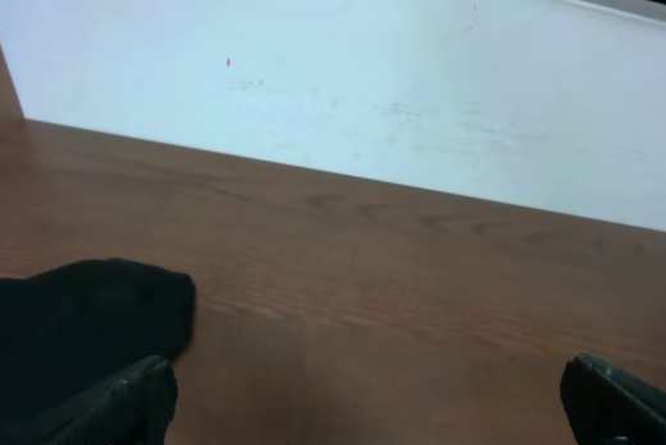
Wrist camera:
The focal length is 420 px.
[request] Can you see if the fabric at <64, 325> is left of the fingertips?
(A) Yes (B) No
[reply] (A)
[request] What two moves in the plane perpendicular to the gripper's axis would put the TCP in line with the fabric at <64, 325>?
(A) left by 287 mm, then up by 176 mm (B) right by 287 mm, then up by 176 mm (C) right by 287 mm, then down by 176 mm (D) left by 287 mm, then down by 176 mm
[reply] (D)
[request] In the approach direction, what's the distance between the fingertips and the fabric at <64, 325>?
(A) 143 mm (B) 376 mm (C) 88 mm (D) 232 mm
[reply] (D)
